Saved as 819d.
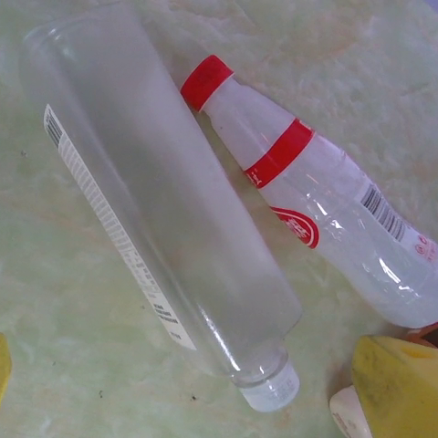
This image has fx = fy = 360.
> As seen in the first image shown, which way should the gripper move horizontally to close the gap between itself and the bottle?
left
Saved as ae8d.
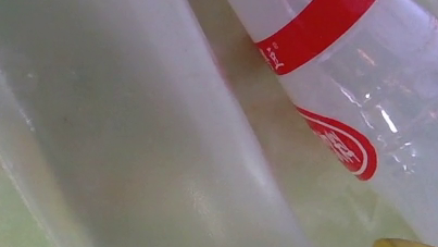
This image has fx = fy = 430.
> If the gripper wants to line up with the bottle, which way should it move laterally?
right
